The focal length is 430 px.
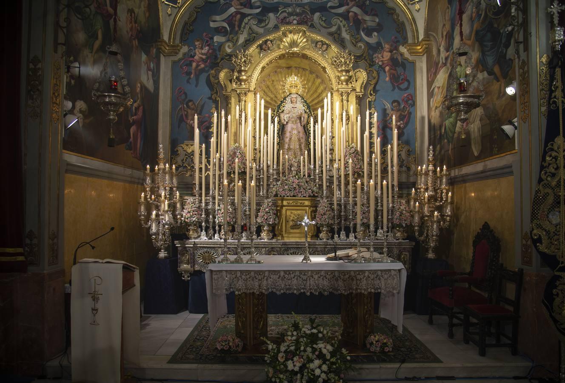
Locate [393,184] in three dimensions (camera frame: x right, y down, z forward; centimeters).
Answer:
(197, -12, 770)

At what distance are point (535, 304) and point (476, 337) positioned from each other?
4.48 feet

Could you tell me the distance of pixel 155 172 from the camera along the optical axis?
7.46 meters

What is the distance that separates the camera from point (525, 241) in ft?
17.3

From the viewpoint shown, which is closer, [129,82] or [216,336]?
[216,336]

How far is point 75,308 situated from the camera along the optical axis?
4.39 m

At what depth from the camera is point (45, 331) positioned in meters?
5.06

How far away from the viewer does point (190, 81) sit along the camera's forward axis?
9391mm

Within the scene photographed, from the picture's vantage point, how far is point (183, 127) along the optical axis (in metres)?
9.30

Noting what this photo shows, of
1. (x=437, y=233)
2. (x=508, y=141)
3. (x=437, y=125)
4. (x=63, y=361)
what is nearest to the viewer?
(x=63, y=361)

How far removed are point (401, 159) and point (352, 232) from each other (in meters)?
2.63

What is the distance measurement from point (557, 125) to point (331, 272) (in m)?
3.02

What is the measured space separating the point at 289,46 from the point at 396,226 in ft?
14.4

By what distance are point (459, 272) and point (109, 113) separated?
5.67 m

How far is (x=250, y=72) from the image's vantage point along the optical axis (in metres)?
9.02

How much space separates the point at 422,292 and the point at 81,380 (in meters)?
5.26

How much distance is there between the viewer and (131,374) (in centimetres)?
477

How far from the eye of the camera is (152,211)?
725 centimetres

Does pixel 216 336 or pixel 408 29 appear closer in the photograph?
pixel 216 336

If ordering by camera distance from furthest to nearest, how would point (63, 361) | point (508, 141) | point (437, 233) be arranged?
point (437, 233), point (508, 141), point (63, 361)

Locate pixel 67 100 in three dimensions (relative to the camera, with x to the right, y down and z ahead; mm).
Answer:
(-2939, -1250, 5945)

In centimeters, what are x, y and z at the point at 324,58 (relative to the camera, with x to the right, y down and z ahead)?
(87, -277, 905)
